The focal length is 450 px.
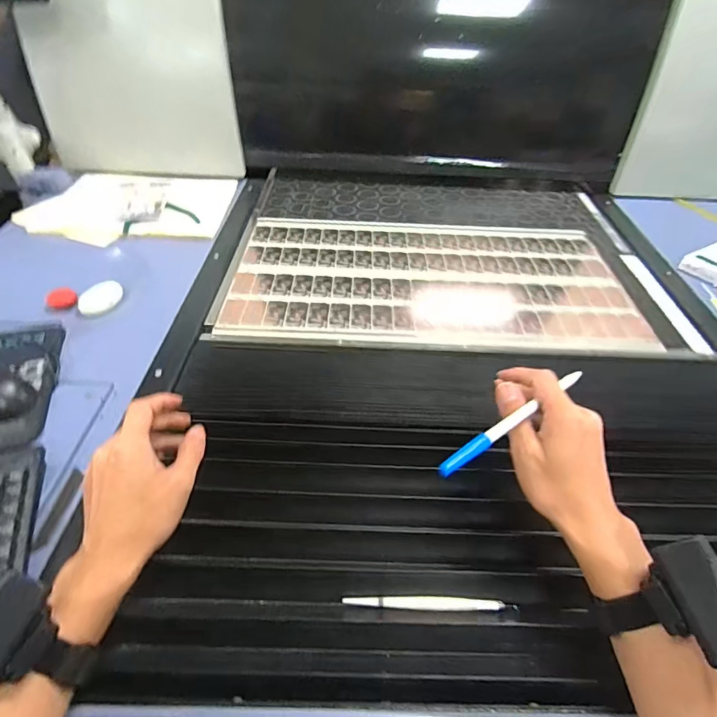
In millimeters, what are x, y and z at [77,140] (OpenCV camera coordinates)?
(-558, -434, 931)

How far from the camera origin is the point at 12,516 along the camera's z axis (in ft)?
1.288

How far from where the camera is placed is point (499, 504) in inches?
16.50

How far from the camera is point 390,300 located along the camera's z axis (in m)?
0.682

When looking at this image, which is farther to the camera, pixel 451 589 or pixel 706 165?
pixel 706 165

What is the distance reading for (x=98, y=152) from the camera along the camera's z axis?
0.949 m

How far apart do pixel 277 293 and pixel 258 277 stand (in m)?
0.054

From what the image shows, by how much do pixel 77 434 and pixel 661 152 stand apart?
3.814 feet

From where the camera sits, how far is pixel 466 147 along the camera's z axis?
1562 mm

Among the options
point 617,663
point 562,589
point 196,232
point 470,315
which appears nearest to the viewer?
point 617,663

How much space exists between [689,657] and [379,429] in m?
0.314

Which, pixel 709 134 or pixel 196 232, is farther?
pixel 709 134

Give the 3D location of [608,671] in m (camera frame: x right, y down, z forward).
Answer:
(0.184, 0.230, 0.321)

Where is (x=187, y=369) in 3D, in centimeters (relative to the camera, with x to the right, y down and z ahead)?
(-20.8, 1.4, 55.9)

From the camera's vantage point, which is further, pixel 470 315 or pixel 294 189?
pixel 294 189

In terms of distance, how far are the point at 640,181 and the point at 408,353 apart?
763 mm

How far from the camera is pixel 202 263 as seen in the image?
0.749 metres

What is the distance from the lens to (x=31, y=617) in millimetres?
277

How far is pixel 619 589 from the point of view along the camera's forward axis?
0.306 meters

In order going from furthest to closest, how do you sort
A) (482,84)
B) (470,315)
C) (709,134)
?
(482,84), (709,134), (470,315)

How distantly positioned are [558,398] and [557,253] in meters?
0.529

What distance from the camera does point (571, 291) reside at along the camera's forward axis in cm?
71.2

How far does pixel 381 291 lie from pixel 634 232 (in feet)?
1.760
